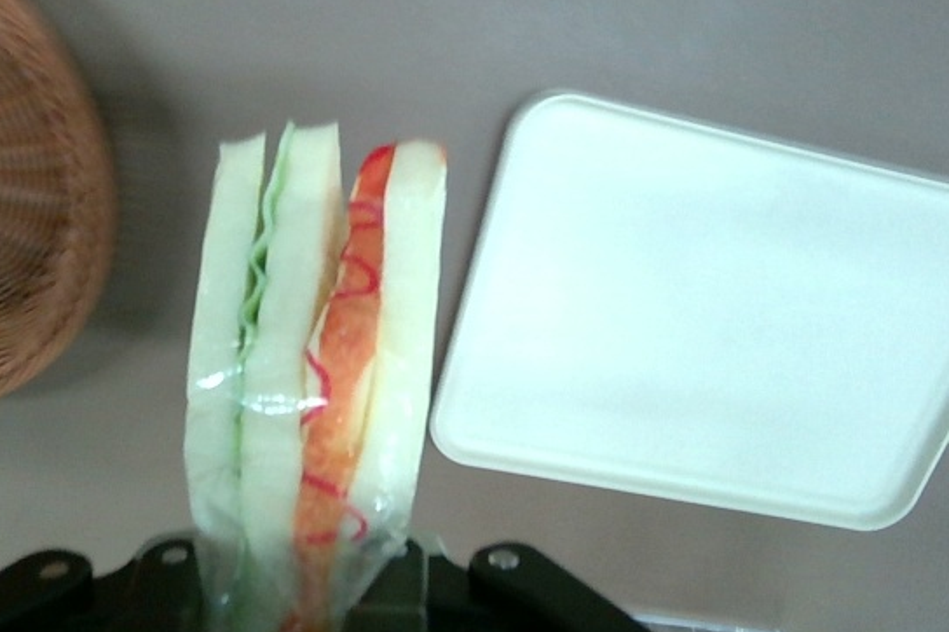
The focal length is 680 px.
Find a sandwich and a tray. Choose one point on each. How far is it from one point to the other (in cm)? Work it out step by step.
Sandwich: at (318, 388), depth ≈ 10.6 cm
Tray: at (703, 318), depth ≈ 46.5 cm
Difference across the image ≈ 22.7 cm
Depth difference = 46.5 - 10.6 = 35.9 cm
Straight-line distance = sqrt(difference across the image^2 + depth difference^2) = sqrt(22.7^2 + 35.9^2) = 42.5 cm
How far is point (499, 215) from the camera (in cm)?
43.9
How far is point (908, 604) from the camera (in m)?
0.541
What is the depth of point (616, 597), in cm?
53.2
